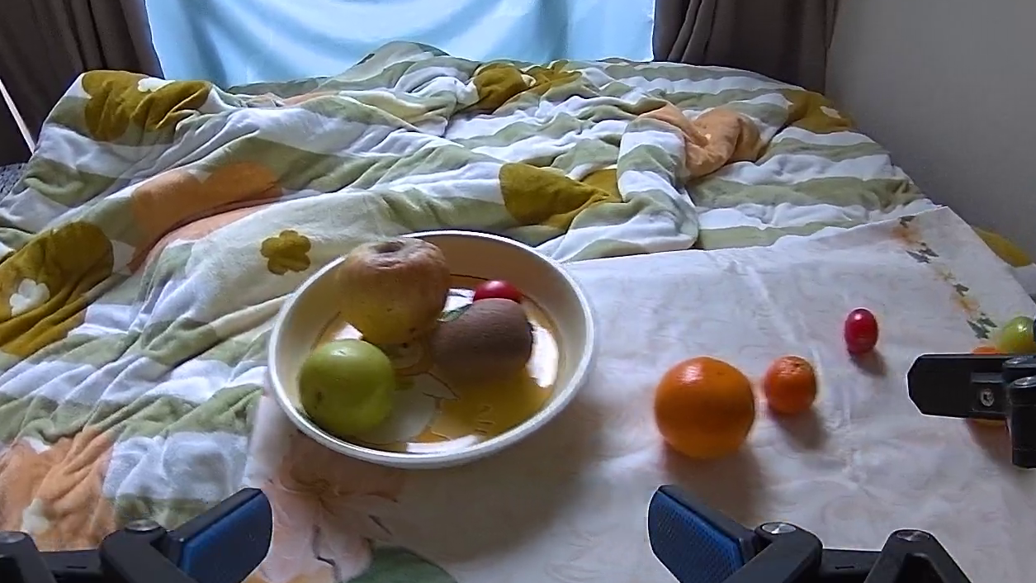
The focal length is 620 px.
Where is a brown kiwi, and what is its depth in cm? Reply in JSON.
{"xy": [482, 339], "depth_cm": 33.8}
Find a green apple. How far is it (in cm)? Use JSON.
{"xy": [346, 385], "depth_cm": 31.2}
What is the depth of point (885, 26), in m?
0.94
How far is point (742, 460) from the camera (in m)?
0.31
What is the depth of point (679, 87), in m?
1.13
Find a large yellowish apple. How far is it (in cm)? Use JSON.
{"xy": [391, 300], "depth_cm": 35.0}
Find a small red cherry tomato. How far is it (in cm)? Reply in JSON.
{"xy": [497, 291], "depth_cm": 38.6}
